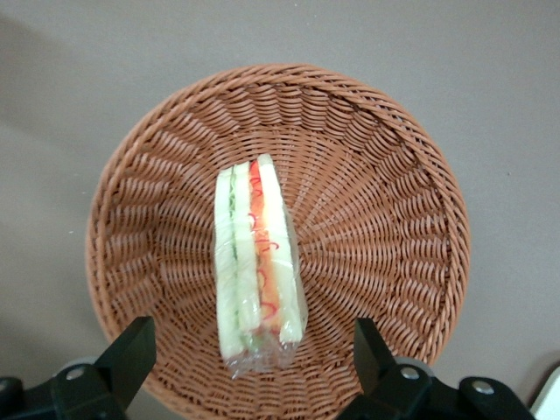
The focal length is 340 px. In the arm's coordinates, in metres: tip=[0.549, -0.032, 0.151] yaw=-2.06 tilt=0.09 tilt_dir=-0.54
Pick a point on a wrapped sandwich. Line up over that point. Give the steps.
Wrapped sandwich: at (255, 263)
Going straight down, the gripper lands at: (260, 303)
Offset right in the picture ≈ -0.004 m
Offset up in the picture ≈ 0.020 m
Picture right, in the arm's axes = (cos(yaw), sin(yaw)) = (cos(-2.06), sin(-2.06)) = (-0.470, -0.883)
Picture up, in the arm's axes = (-sin(yaw), cos(yaw)) = (0.883, -0.470)
Move = offset right × picture right + offset up × picture up = -0.004 × (-0.470, -0.883) + 0.020 × (0.883, -0.470) = (0.020, -0.006) m
Target = tip + move = (0.549, -0.032) + (0.020, -0.006) = (0.569, -0.038) m
Length of the move = √(0.020² + (-0.006)²) = 0.021 m
Lined up before the move (within 0.02 m)? 0.021 ≥ 0.02, so no
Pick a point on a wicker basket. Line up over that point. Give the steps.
Wicker basket: at (385, 220)
Going straight down, the gripper lands at: (260, 303)
Offset right in the picture ≈ 0.103 m
Offset up in the picture ≈ 0.037 m
Picture right, in the arm's axes = (cos(yaw), sin(yaw)) = (cos(-2.06), sin(-2.06)) = (-0.470, -0.883)
Picture up, in the arm's axes = (-sin(yaw), cos(yaw)) = (0.883, -0.470)
Move = offset right × picture right + offset up × picture up = 0.103 × (-0.470, -0.883) + 0.037 × (0.883, -0.470) = (-0.016, -0.108) m
Target = tip + move = (0.549, -0.032) + (-0.016, -0.108) = (0.533, -0.140) m
Length of the move = √((-0.016)² + (-0.108)²) = 0.109 m
Lined up before the move (within 0.02 m)? 0.109 ≥ 0.02, so no
